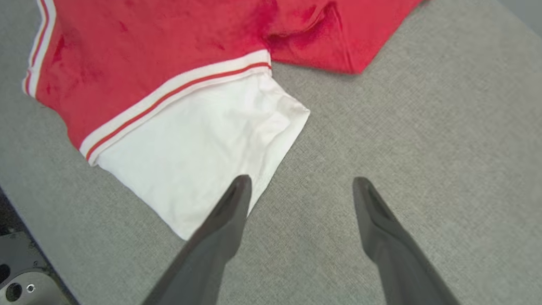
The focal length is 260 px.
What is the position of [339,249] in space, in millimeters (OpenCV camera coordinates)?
(49, 70, 179)

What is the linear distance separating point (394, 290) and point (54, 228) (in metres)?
0.246

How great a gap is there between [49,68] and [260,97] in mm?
177

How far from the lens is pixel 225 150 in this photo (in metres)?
0.196

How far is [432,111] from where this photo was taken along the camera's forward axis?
20.3cm

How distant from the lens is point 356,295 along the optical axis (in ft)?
0.564

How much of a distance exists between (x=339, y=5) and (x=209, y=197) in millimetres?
173

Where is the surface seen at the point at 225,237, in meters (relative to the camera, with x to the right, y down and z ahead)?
(-0.014, 0.026, 0.080)

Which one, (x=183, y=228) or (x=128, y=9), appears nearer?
(x=183, y=228)

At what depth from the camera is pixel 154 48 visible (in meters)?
0.209

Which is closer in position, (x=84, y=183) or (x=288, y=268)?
(x=288, y=268)

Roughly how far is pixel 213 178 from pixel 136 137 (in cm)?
6.9

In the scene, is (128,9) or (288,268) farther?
(128,9)

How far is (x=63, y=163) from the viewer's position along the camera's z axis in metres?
0.212

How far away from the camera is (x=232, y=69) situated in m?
0.204

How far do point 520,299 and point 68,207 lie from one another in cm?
35.3

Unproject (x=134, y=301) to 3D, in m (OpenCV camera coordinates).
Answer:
(-0.099, 0.108, 0.186)

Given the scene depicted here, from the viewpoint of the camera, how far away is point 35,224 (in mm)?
209

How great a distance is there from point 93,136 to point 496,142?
1.069 ft

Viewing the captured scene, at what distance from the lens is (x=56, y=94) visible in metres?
0.216

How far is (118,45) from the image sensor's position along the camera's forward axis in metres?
0.213
